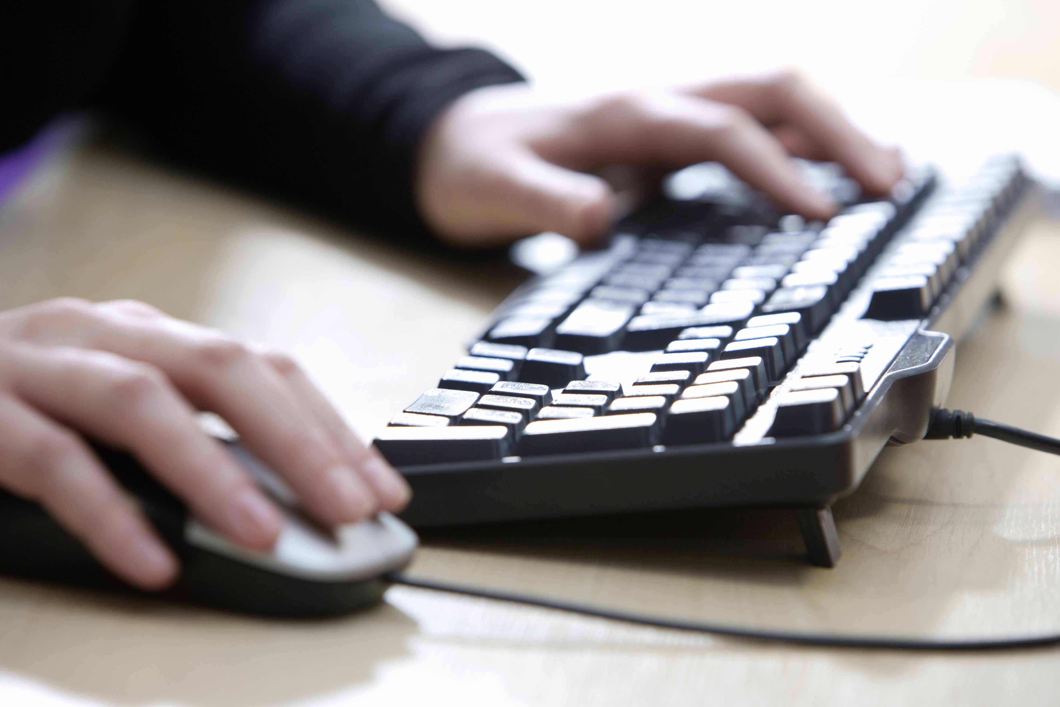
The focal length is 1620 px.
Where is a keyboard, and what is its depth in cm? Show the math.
Location: (719, 352)
Endpoints: (401, 469), (1042, 198)
Size in the image = sqrt((1042 - 401)^2 + (469 - 198)^2) = 696 px
True size ≈ 26.0 cm
Depth = focal length * true size / size in the image = 1620 * 26.0 / 696 = 60.5 cm
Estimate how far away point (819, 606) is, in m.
0.520
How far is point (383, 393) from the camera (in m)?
0.686
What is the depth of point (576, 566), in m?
0.548
